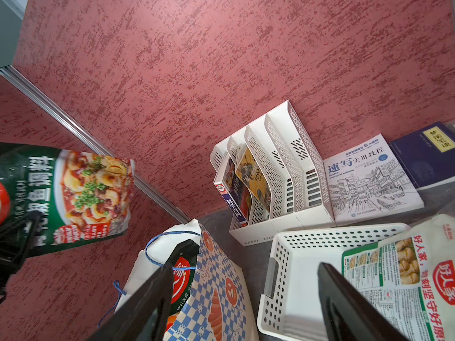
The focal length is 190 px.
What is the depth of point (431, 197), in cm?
43.1
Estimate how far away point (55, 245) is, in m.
0.34
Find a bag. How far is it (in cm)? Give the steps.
Location: (78, 186)
Edge pixels: (45, 253), (54, 148)
Span in pixels = sqrt((54 - 45)**2 + (253 - 148)**2) = 105 px
Physical span ~ 17.3 cm
Distance = focal length * physical span / span in pixels = 190 * 17.3 / 105 = 31.3 cm
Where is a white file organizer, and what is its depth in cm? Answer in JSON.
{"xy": [277, 139], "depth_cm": 62.6}
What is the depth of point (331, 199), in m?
0.57
